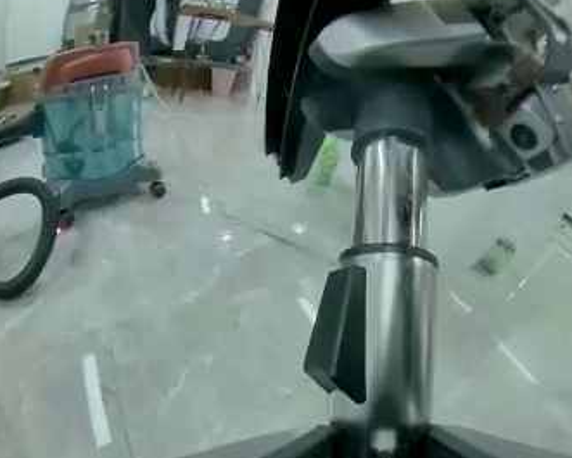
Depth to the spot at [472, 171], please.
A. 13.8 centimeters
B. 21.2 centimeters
A. 13.8 centimeters
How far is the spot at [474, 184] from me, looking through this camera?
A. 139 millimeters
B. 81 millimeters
A. 139 millimeters
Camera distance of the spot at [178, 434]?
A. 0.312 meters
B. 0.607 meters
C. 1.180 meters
A. 0.312 meters
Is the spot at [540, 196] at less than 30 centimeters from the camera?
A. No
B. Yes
A. No
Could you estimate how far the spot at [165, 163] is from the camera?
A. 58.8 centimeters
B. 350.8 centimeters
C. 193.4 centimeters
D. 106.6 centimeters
D. 106.6 centimeters
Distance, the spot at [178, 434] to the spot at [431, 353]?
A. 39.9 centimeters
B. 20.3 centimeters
A. 39.9 centimeters
